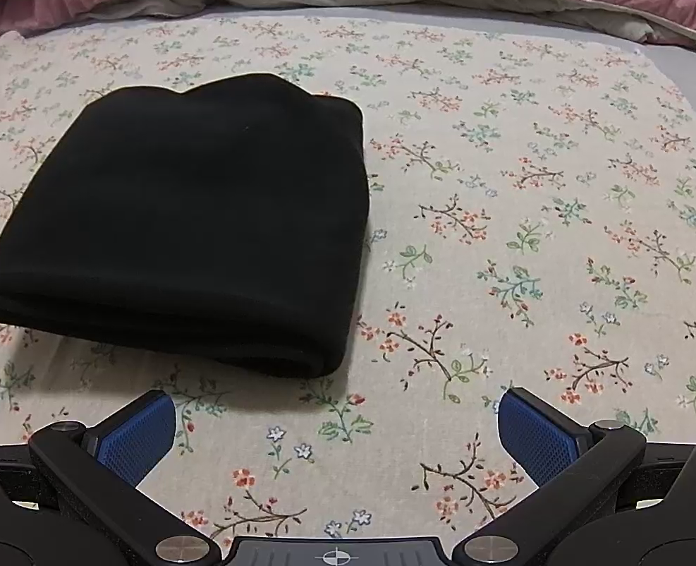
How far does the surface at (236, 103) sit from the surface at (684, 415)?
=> approx. 36.4 cm
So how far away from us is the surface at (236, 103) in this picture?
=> approx. 35.6 cm
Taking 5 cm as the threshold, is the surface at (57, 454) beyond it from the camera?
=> yep
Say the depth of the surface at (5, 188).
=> approx. 39.7 cm
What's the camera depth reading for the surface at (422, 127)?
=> approx. 46.7 cm
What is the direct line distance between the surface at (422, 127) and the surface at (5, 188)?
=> approx. 39.0 cm
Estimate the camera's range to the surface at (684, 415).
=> approx. 26.3 cm
